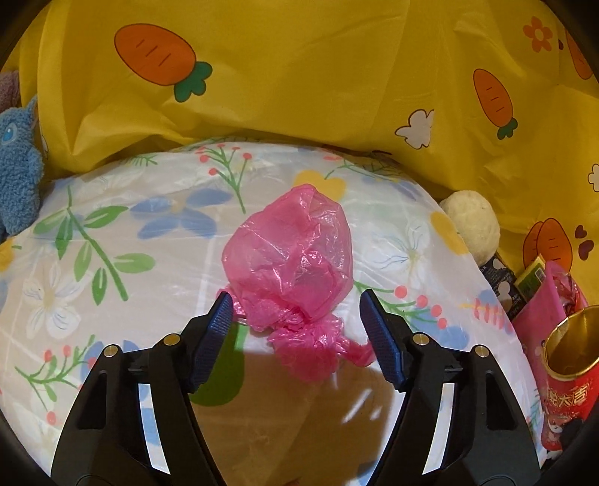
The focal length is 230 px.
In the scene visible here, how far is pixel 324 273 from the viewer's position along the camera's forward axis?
10.3 centimetres

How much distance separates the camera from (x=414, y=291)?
0.599ft

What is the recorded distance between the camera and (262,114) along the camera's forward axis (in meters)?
0.253

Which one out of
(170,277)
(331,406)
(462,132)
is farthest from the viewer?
(462,132)

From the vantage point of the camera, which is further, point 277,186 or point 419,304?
point 277,186

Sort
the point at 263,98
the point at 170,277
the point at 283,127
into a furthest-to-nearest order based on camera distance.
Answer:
the point at 283,127, the point at 263,98, the point at 170,277

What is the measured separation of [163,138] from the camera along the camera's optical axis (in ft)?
0.852

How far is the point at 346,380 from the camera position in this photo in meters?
0.127

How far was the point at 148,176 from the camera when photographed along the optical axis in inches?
8.79

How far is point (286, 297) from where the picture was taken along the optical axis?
10.6 centimetres

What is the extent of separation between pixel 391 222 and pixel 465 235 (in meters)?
0.175

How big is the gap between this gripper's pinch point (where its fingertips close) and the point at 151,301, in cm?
11.0

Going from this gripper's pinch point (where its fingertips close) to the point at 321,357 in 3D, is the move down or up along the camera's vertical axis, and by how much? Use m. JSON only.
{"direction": "down", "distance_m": 0.029}

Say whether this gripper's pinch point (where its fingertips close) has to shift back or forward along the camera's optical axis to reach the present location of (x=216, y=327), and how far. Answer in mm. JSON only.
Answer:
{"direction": "back", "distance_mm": 44}

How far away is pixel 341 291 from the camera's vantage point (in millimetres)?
108

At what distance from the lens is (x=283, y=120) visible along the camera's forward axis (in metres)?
0.260

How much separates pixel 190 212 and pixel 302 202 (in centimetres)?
15.3

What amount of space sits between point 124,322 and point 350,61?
1.009 ft

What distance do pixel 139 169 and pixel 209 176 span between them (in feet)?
0.323

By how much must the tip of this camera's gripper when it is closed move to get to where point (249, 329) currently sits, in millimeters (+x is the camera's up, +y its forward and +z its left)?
(-28, 14, 32)

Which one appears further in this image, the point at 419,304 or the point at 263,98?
the point at 263,98

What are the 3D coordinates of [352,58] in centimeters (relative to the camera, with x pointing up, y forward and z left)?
(18.3, 17.3, -5.7)

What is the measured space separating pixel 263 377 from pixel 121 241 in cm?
17.3

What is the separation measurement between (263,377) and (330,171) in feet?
0.783

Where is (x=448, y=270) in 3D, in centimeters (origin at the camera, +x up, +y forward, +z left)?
(-3.5, 20.7, -16.6)

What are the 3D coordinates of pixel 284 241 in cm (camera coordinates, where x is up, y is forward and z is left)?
(-0.2, 10.8, 0.5)

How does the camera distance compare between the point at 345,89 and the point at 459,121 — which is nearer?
the point at 345,89
